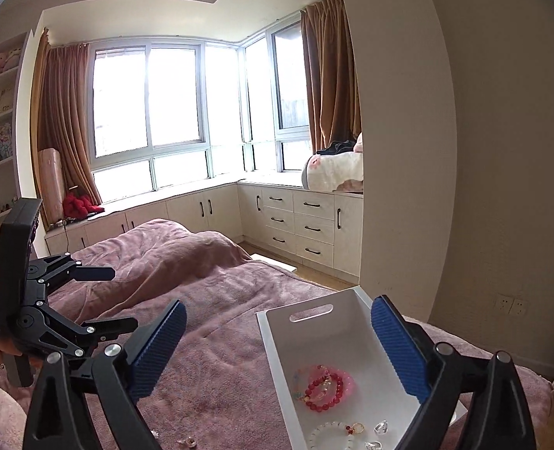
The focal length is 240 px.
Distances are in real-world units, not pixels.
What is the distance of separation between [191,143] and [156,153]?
1.402 ft

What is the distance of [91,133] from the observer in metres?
1.645

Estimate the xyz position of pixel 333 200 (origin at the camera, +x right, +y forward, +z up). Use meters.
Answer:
(0.348, 1.443, 0.152)

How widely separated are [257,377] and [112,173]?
236.8 centimetres

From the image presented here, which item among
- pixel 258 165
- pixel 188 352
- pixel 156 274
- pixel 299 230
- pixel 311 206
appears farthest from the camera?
pixel 258 165

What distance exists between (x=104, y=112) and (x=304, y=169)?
2.005 meters

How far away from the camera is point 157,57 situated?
1.879 m

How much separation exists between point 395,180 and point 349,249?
72.7 cm

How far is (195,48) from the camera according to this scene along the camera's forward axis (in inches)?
83.90

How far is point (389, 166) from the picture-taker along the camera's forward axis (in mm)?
809

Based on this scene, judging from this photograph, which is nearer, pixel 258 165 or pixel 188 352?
pixel 188 352

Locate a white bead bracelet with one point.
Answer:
[330,440]

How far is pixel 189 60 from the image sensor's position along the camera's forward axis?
2136 mm

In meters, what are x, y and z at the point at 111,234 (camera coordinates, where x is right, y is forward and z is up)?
(-1.252, 1.494, -0.064)

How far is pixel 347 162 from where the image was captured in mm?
1302

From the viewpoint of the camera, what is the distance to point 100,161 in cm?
177.9

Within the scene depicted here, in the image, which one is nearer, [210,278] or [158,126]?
[210,278]

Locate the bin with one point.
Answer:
[279,346]

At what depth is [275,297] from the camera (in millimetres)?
548
